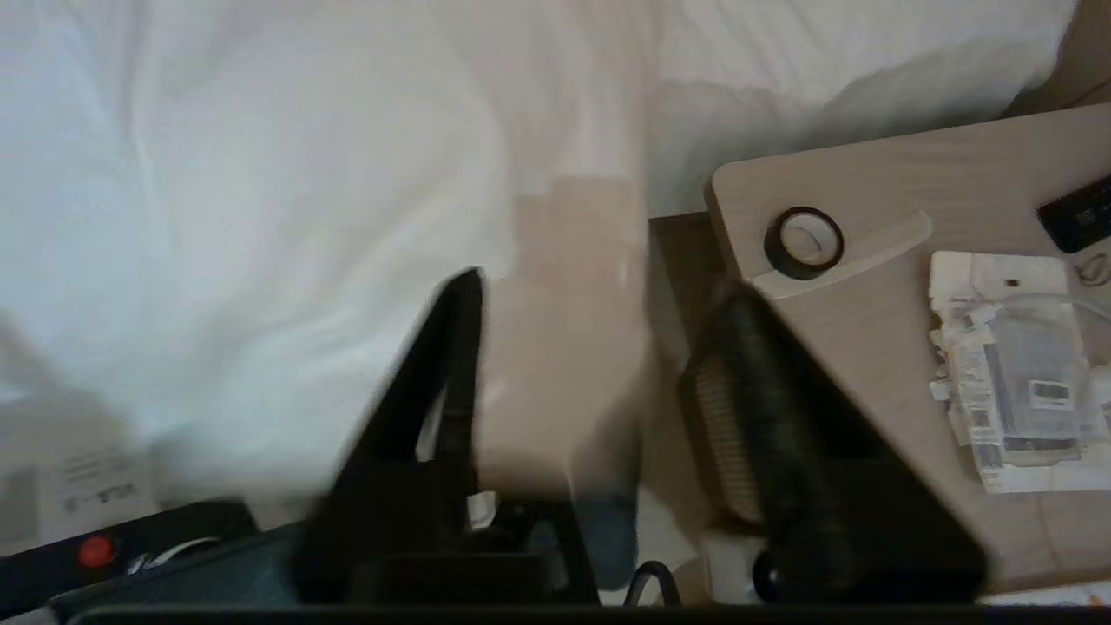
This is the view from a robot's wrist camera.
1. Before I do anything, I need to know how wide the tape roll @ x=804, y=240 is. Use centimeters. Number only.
5.8
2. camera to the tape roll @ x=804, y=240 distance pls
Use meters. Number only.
0.429
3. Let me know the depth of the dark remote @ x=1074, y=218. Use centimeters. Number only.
47.1
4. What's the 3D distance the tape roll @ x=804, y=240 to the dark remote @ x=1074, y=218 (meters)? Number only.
0.255
